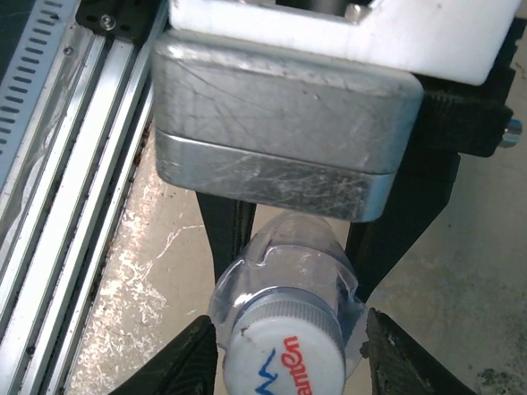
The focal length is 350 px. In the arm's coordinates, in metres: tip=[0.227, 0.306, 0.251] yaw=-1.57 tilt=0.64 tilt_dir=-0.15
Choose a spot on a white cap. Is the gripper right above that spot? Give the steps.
White cap: pixel (284, 364)
Going straight down, the gripper lands at: (291, 331)
Offset right in the picture ~ -0.002 m
Offset up in the picture ~ -0.006 m
Picture right, in the arm's axes = (cos(yaw), sin(yaw)) = (cos(-1.57), sin(-1.57)) = (0.001, -1.000)
Picture up, in the arm's axes = (-sin(yaw), cos(yaw)) = (1.000, 0.001)
Move = offset right * picture right + offset up * picture up = -0.002 * (0.001, -1.000) + (-0.006) * (1.000, 0.001) = (-0.006, 0.002) m
Target = tip + move = (0.227, 0.306) + (-0.006, 0.002) = (0.221, 0.308) m
Distance to move = sqrt((-0.006)**2 + 0.002**2) = 0.006 m
Lined up (within 0.02 m)? 0.006 < 0.02, so yes
